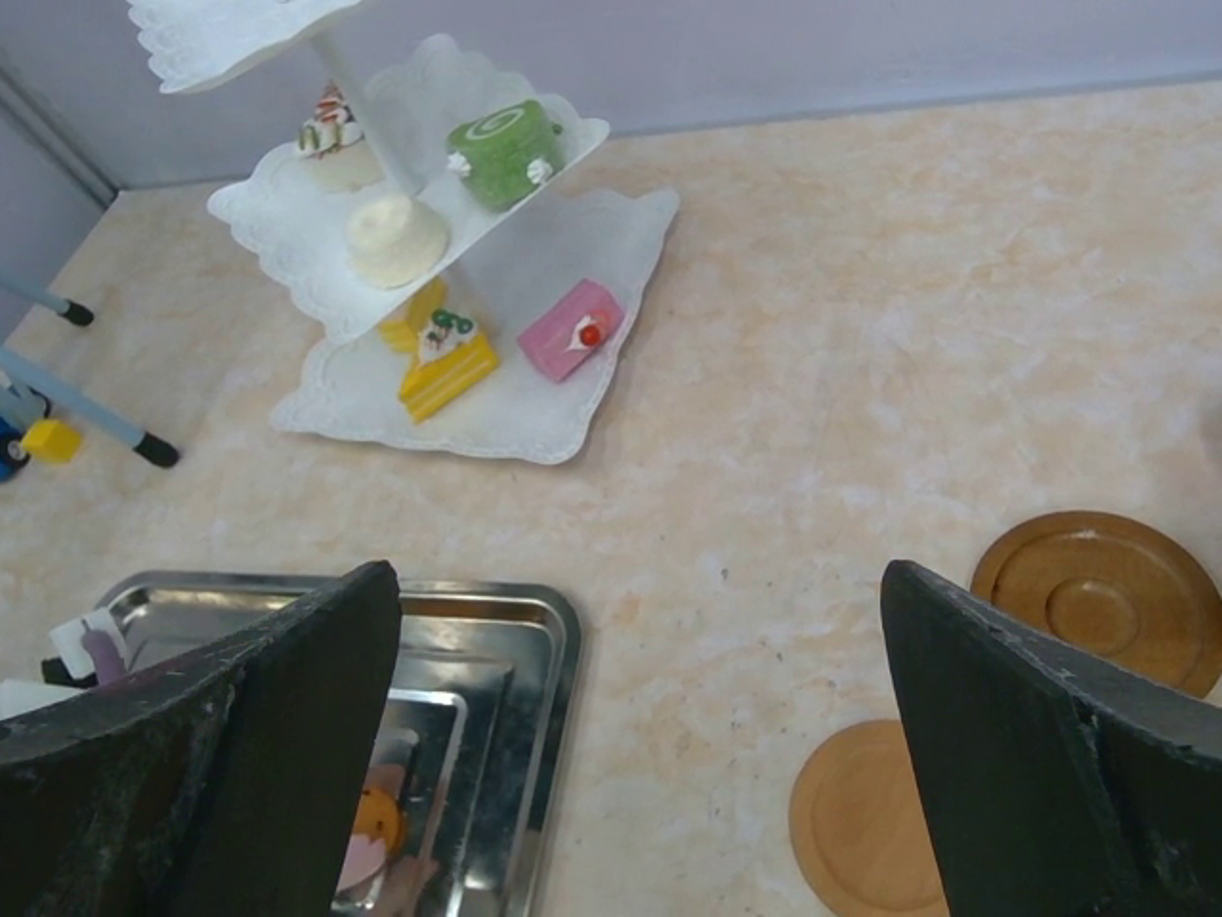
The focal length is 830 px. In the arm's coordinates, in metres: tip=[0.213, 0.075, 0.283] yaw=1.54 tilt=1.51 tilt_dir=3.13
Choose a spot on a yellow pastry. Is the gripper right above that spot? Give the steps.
Yellow pastry: at (455, 362)
Where the gripper would land: (803, 871)
Offset right in the image ≈ -0.198 m
Offset up in the image ≈ 0.316 m
Image right, in the arm's axes = (cos(yaw), sin(yaw)) = (cos(1.54), sin(1.54)) = (0.031, 1.000)
Image up, in the arm's axes = (-sin(yaw), cos(yaw)) = (-1.000, 0.031)
Move = offset right × image right + offset up × image up = -0.198 × (0.031, 1.000) + 0.316 × (-1.000, 0.031) = (-0.322, -0.188) m
Goal = tip + move = (0.213, 0.075) + (-0.322, -0.188) = (-0.109, -0.113) m
Length of the move = √((-0.322)² + (-0.188)²) = 0.373 m
Lined up (within 0.02 m)? 0.373 ≥ 0.02, so no
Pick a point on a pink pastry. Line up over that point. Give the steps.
Pink pastry: at (562, 339)
Where the gripper would land: (803, 871)
Offset right in the image ≈ -0.121 m
Offset up in the image ≈ 0.316 m
Image right, in the arm's axes = (cos(yaw), sin(yaw)) = (cos(1.54), sin(1.54)) = (0.031, 1.000)
Image up, in the arm's axes = (-sin(yaw), cos(yaw)) = (-1.000, 0.031)
Move = offset right × image right + offset up × image up = -0.121 × (0.031, 1.000) + 0.316 × (-1.000, 0.031) = (-0.320, -0.111) m
Goal = tip + move = (0.213, 0.075) + (-0.320, -0.111) = (-0.107, -0.036) m
Length of the move = √((-0.320)² + (-0.111)²) = 0.339 m
Lined up to begin with (within 0.02 m)? 0.339 ≥ 0.02, so no
